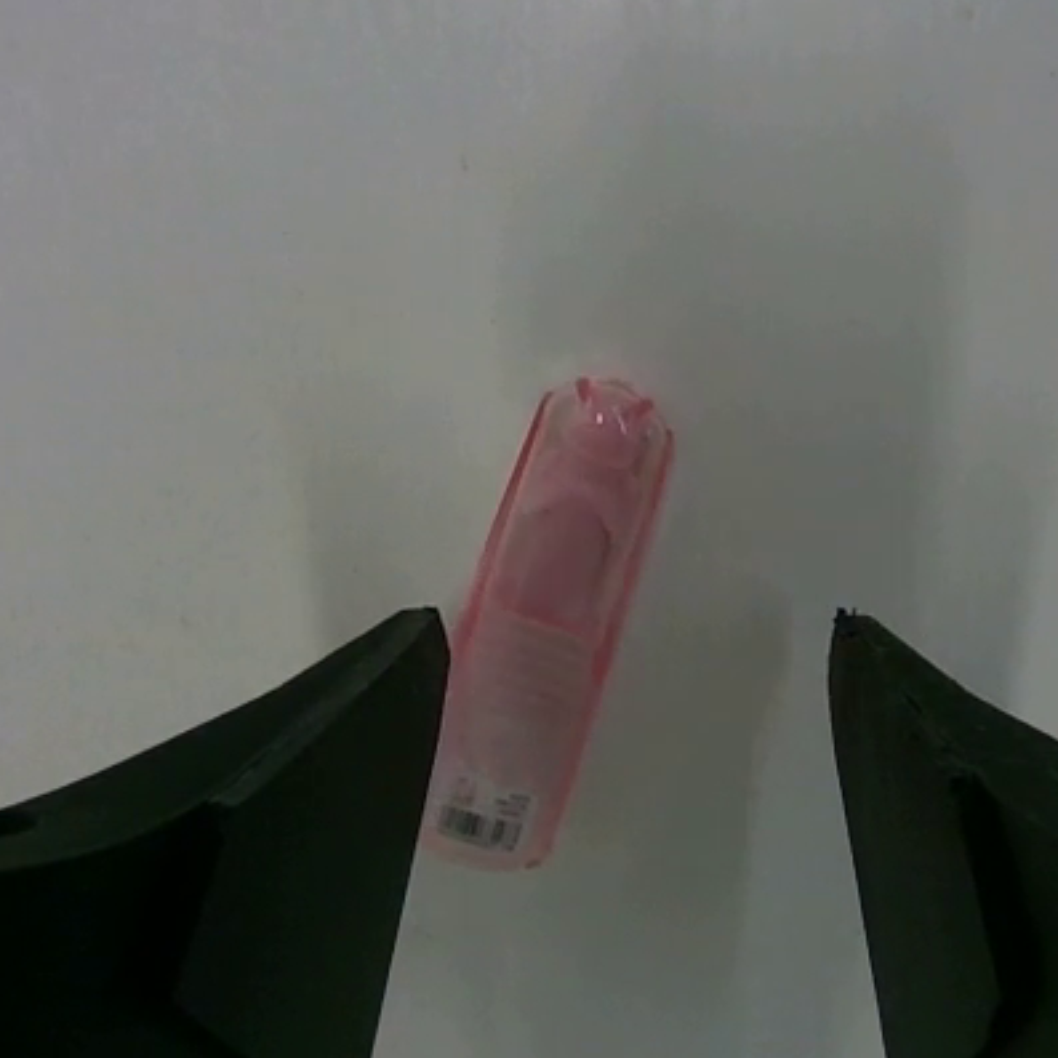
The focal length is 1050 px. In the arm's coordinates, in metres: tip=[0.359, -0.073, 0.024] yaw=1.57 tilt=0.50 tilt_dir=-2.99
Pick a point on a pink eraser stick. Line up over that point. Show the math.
Pink eraser stick: at (539, 627)
Spot straight below the gripper: (640, 591)
Gap right in the picture: about -0.014 m
Gap up in the picture: about -0.003 m
Picture right, in the arm's axes = (cos(yaw), sin(yaw)) = (cos(1.57), sin(1.57)) = (0.001, 1.000)
Picture up, in the arm's axes = (-sin(yaw), cos(yaw)) = (-1.000, 0.001)
Move = gap right * picture right + gap up * picture up = -0.014 * (0.001, 1.000) + (-0.003) * (-1.000, 0.001) = (0.003, -0.014) m
Target = tip + move = (0.359, -0.073) + (0.003, -0.014) = (0.362, -0.087) m
Length of the move = sqrt(0.003^2 + (-0.014)^2) = 0.014 m
Already lined up (within 0.02 m)? 0.014 < 0.02, so yes
